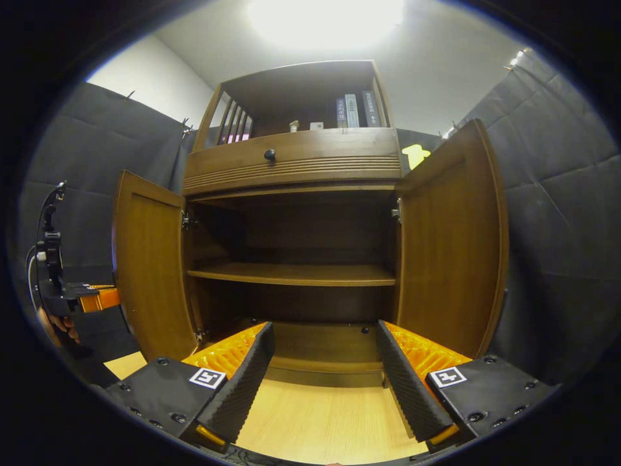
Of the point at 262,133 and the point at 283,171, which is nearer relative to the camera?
the point at 283,171

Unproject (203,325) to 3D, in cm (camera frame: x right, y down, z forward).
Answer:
(-32.5, 30.8, 50.6)

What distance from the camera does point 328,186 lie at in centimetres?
42.1

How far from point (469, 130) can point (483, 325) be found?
201 mm

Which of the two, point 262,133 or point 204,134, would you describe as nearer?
point 204,134

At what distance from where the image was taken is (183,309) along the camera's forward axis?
1.473 ft

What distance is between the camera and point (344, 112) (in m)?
0.579

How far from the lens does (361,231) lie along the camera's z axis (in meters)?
0.723

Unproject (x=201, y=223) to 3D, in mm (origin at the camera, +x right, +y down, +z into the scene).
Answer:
(-321, -32, 554)

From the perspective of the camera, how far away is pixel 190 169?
488 mm

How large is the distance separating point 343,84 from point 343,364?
104.5 centimetres

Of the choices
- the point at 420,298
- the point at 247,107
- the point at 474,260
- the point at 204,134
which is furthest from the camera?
the point at 247,107

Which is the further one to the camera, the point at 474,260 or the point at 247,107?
the point at 247,107

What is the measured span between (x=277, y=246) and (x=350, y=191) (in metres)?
0.435

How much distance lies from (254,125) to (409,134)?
3.585 feet

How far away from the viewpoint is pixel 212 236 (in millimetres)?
605

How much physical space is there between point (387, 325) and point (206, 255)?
0.575 metres

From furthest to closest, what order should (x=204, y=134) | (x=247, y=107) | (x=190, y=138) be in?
(x=190, y=138)
(x=247, y=107)
(x=204, y=134)

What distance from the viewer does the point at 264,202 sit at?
579mm

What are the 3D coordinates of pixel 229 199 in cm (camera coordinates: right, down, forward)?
(-20.7, -9.7, 50.0)

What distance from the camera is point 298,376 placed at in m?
0.476

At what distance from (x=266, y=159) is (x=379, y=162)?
0.800 ft

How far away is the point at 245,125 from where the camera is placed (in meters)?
0.819
